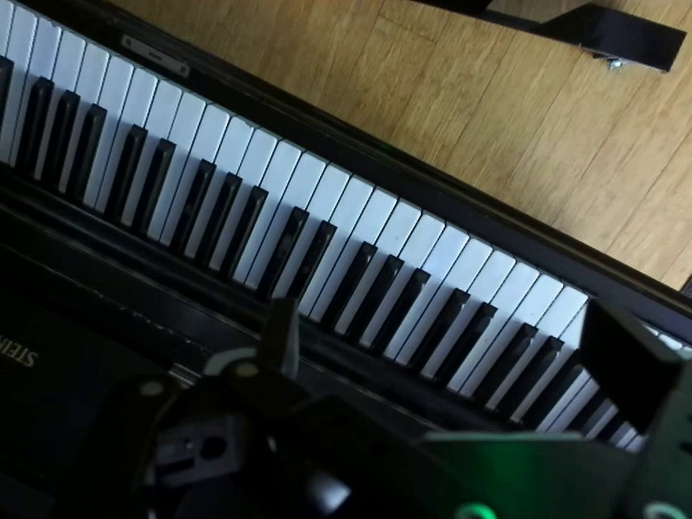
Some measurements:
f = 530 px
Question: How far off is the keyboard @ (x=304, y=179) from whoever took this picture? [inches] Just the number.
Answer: 18.7

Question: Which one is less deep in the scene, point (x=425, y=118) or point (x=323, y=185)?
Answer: point (x=323, y=185)

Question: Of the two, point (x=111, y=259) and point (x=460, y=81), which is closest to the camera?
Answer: point (x=111, y=259)

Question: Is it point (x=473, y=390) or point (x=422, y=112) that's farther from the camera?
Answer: point (x=422, y=112)

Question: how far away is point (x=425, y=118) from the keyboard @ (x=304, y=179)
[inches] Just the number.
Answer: 31.6

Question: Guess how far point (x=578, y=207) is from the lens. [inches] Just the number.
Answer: 48.7

